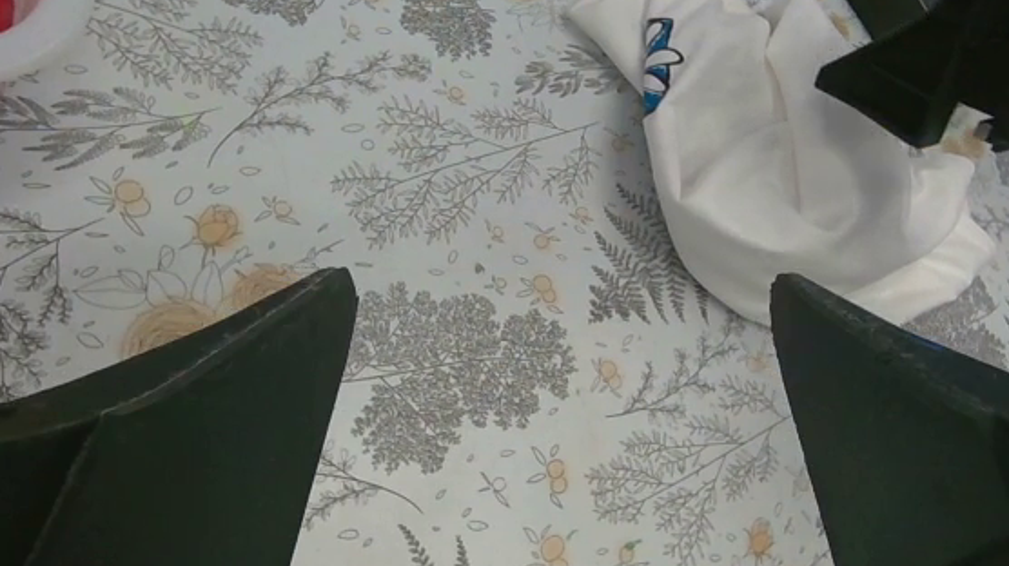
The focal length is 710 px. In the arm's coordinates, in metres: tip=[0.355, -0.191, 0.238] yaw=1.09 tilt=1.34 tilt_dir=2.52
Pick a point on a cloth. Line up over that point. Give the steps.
Cloth: at (775, 180)
Spot straight below the gripper: (333, 409)
Offset right in the image ~ 0.211 m
Offset up in the image ~ 0.132 m
Image right, in the arm's axes = (cos(yaw), sin(yaw)) = (cos(1.09), sin(1.09)) = (0.462, 0.887)
Image up, in the arm's axes = (-sin(yaw), cos(yaw)) = (-0.887, 0.462)
Move = offset right * image right + offset up * image up = 0.211 * (0.462, 0.887) + 0.132 * (-0.887, 0.462) = (-0.020, 0.248) m
Target = tip + move = (0.355, -0.191) + (-0.020, 0.248) = (0.335, 0.057) m
Distance to move = sqrt((-0.020)**2 + 0.248**2) = 0.249 m
Lined up before moving (within 0.02 m)? 0.249 >= 0.02, so no
